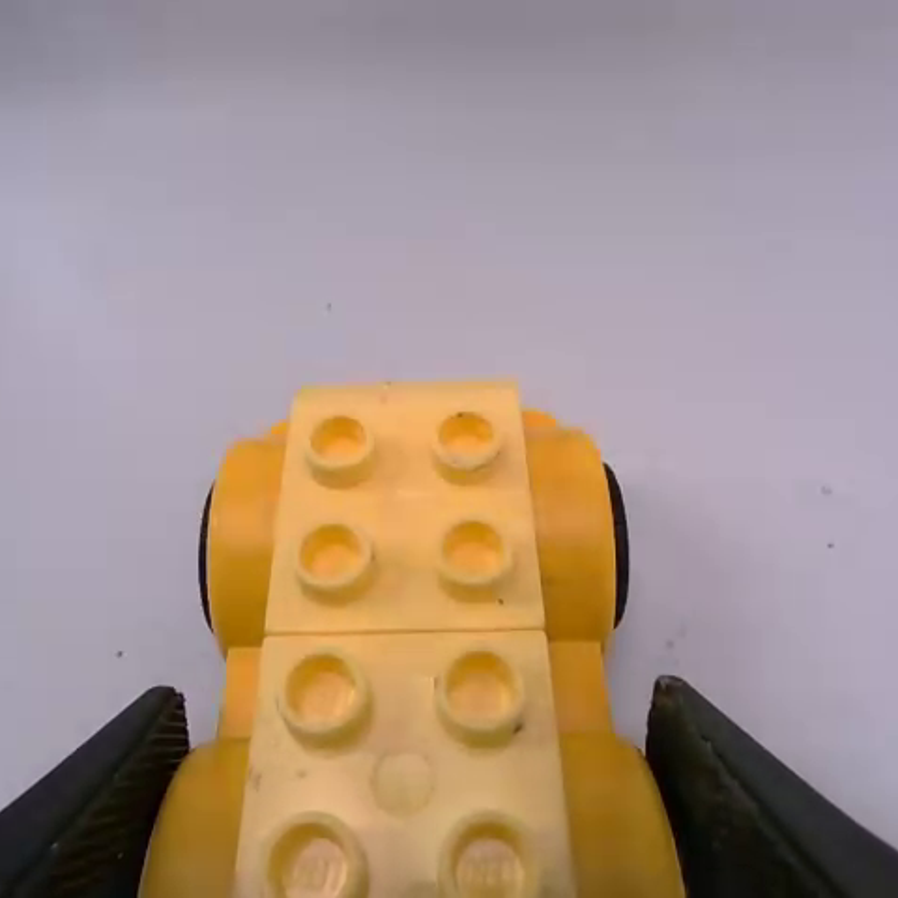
Work out how the tool tip must move in its own frame to touch the yellow car @ column 406, row 560. Answer in centimetres. Roughly is fine.

0 cm to the left / 3 cm up / 0 cm back

